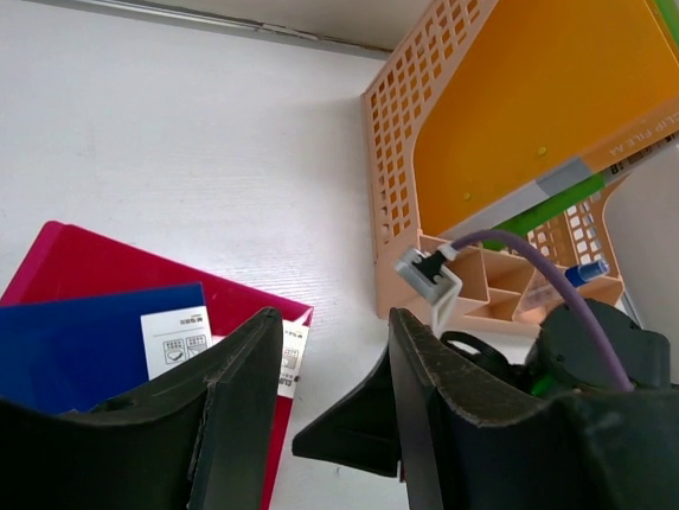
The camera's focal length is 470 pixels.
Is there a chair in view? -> No
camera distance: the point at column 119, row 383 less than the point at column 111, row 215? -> Yes
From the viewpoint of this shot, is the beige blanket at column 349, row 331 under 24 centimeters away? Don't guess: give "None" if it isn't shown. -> None
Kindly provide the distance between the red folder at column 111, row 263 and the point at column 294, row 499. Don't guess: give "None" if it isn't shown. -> 24.8 centimeters
